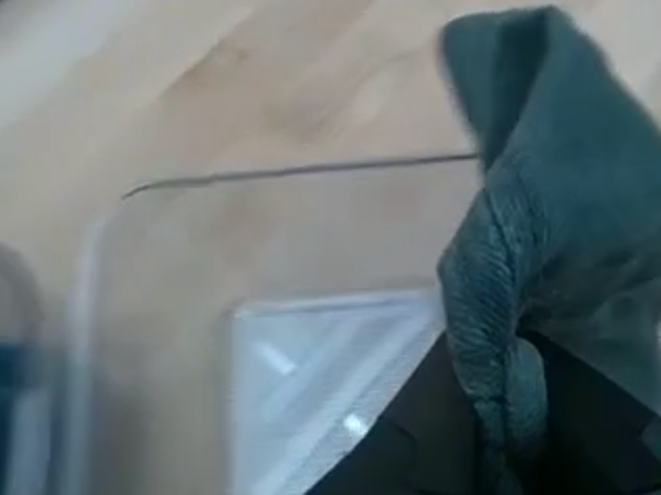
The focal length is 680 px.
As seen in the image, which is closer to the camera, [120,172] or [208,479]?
[208,479]

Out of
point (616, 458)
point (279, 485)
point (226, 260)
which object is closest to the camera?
point (616, 458)

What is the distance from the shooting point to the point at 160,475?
300mm

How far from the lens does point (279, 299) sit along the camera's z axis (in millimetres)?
318

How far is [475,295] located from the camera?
8.8 cm

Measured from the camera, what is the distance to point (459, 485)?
6.0cm

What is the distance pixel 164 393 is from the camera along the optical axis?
311 millimetres

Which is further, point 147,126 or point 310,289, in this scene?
point 147,126

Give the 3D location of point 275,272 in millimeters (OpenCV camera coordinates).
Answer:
(-25, 12, 323)

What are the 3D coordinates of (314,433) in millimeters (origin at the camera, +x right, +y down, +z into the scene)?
(-6, 80, 297)

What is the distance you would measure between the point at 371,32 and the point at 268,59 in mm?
56

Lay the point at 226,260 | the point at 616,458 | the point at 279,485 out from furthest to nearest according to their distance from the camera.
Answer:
the point at 226,260 → the point at 279,485 → the point at 616,458

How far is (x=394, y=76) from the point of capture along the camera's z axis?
1.146ft

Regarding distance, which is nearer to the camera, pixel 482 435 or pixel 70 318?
pixel 482 435

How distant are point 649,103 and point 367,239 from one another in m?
0.161

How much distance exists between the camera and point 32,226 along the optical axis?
1.135 ft

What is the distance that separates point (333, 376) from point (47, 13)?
0.832ft

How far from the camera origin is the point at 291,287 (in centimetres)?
32.0

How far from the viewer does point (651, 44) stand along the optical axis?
0.337m

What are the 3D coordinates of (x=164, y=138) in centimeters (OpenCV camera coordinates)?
(-8.2, -5.5, 35.3)

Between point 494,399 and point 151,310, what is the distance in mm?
265

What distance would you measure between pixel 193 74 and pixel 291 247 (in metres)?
0.111

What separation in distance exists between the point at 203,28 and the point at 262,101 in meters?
0.057
